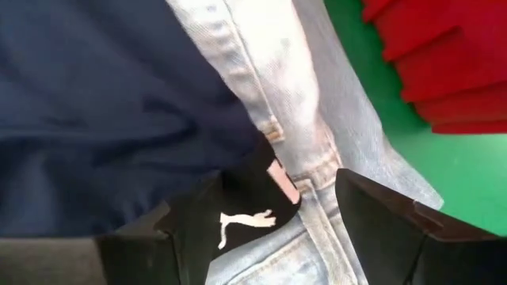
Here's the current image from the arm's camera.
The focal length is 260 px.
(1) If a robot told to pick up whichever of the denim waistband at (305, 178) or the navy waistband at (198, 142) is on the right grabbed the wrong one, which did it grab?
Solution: the navy waistband
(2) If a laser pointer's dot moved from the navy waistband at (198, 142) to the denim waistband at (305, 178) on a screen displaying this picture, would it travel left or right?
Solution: right
